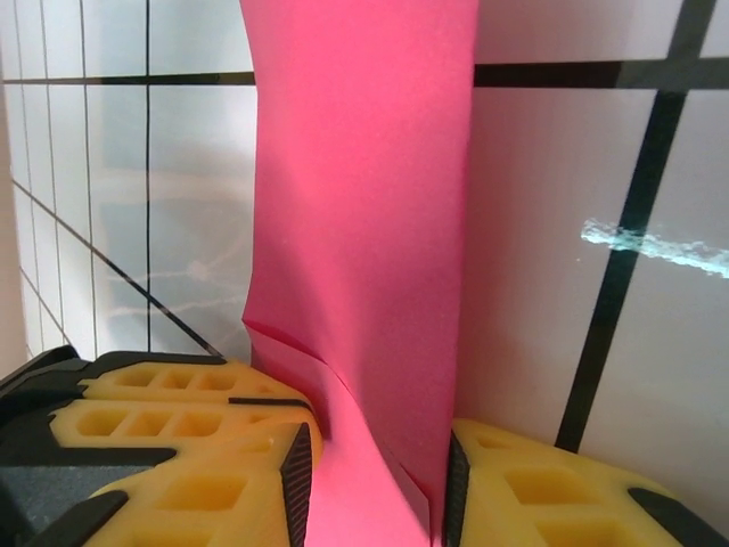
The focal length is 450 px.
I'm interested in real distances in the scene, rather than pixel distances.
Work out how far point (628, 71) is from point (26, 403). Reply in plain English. The distance separating point (628, 71) and point (26, 403) is roughly 15.4 cm.
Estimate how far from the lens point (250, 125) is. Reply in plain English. Point (250, 125) is at a depth of 14.1 cm.
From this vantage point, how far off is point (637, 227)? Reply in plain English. Looking through the camera, point (637, 227) is about 6.7 cm away.
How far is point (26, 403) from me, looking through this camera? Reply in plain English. The range from the camera to point (26, 403) is 11.9 cm.
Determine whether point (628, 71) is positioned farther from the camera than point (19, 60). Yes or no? no
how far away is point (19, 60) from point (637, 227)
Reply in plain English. The distance from point (637, 227) to point (19, 60) is 50.3 cm.
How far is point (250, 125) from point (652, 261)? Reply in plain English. Point (652, 261) lies at a distance from point (250, 125) of about 11.7 cm.
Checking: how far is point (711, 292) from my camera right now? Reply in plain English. In this image, the depth of point (711, 292) is roughly 6.2 cm.
